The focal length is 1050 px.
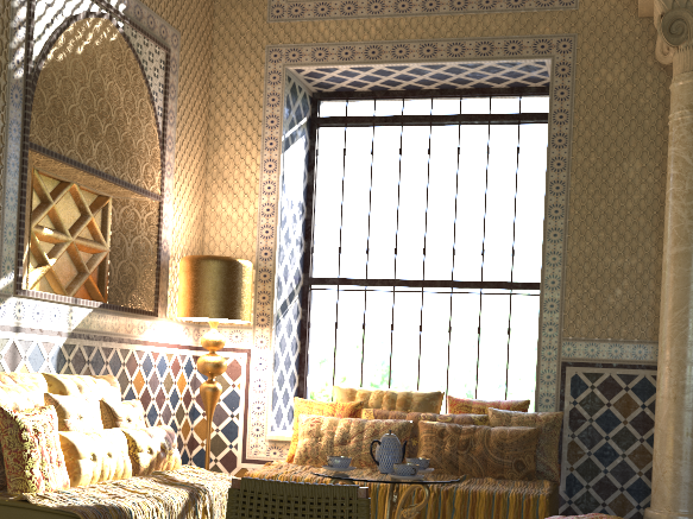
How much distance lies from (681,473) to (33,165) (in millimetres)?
6144

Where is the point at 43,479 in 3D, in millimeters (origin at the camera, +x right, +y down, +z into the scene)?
(-2051, 1483, 7019)

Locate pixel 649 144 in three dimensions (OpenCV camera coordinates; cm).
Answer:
(297, -112, 1048)

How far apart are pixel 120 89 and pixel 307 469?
3.93 meters

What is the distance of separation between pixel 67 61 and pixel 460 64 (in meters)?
4.16

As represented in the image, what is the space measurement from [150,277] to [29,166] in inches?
84.2

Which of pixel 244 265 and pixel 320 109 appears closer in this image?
pixel 244 265

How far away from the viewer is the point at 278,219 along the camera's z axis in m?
11.4

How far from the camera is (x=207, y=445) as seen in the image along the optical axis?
1046 cm

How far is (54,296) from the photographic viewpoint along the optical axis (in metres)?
8.64

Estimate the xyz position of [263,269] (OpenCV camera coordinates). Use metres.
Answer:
(-0.89, 0.11, 11.39)

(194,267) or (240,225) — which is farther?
(240,225)

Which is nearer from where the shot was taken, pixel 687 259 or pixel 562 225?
pixel 687 259

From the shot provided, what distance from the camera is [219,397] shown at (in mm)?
10520

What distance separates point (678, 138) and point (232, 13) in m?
5.03

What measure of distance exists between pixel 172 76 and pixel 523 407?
4833mm

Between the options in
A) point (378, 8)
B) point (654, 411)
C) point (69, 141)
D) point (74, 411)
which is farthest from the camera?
point (378, 8)

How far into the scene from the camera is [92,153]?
30.5ft

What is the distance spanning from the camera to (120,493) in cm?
751

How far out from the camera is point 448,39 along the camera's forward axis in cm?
1115

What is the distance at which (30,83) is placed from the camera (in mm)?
8362

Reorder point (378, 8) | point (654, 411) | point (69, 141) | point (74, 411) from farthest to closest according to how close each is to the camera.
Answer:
point (378, 8)
point (654, 411)
point (69, 141)
point (74, 411)

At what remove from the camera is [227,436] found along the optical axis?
444 inches
